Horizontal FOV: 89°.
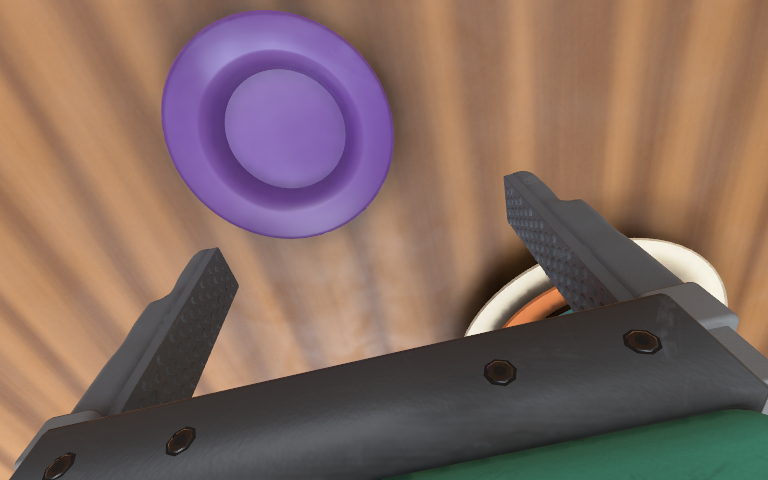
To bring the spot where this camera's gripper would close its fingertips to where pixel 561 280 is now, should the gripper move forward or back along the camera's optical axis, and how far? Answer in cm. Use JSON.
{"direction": "back", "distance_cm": 4.3}

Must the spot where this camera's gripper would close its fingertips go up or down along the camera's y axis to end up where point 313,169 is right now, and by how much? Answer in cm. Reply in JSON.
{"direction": "up", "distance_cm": 3.2}

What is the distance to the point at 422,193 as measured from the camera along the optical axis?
0.687 ft

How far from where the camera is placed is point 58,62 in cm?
16.8

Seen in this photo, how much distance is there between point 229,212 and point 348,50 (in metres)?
0.09

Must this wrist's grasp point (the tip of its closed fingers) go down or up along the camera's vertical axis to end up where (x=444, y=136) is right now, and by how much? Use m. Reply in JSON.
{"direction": "up", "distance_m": 0.049}

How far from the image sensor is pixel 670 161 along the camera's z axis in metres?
0.21

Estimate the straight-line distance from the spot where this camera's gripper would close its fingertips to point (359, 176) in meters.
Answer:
0.04

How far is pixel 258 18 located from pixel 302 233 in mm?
95

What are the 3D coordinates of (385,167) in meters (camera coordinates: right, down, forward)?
(0.001, -0.034, 0.182)

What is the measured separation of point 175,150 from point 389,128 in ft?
0.31

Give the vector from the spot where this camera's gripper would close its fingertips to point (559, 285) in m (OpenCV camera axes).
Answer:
(0.058, 0.016, -0.041)

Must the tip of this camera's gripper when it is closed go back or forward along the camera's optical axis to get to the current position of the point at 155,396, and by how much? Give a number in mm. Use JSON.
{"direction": "back", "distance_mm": 54}

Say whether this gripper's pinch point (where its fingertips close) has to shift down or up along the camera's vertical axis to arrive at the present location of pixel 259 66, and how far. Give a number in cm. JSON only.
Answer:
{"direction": "up", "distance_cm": 7.1}

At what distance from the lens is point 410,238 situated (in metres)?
0.22

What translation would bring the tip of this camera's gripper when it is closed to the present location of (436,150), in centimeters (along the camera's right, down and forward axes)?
(3.4, -4.3, 4.5)

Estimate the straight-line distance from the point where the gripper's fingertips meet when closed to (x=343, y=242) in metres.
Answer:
0.07

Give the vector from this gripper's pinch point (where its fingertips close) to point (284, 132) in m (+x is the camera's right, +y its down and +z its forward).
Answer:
(-0.039, -0.048, 0.031)

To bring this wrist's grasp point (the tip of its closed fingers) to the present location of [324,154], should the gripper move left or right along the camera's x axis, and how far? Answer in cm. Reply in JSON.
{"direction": "left", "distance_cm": 2.1}

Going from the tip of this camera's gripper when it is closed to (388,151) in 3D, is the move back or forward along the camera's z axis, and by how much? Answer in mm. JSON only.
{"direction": "forward", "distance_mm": 26}
